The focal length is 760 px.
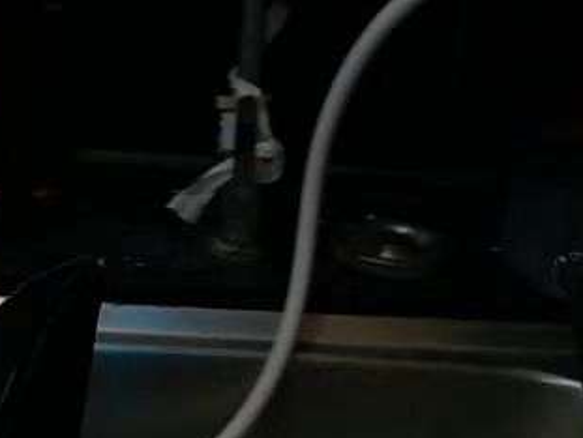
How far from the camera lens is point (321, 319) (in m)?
0.469

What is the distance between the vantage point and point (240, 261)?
49.7 cm

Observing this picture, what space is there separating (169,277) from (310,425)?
0.123 meters

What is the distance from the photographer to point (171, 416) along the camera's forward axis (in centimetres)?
46.4

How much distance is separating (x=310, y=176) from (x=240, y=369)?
123 mm

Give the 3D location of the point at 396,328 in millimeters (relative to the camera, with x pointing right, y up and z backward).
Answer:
(64, -66, -473)

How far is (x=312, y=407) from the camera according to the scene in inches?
18.29

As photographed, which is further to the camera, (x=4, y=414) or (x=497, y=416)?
(x=497, y=416)

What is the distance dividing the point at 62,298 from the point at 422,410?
0.409 meters

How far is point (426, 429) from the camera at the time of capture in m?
0.472

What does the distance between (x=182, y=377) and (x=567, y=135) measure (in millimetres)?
273

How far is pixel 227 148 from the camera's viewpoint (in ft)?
1.532

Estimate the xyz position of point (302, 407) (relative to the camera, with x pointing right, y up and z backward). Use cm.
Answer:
(0.6, -11.1, -46.4)

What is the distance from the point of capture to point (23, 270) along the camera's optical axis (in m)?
0.469

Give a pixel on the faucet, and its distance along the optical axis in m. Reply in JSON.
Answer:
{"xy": [255, 103], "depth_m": 0.429}

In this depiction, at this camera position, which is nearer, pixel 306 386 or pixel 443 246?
pixel 306 386

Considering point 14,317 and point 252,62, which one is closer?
point 14,317

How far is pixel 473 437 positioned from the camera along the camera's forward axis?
0.474 meters
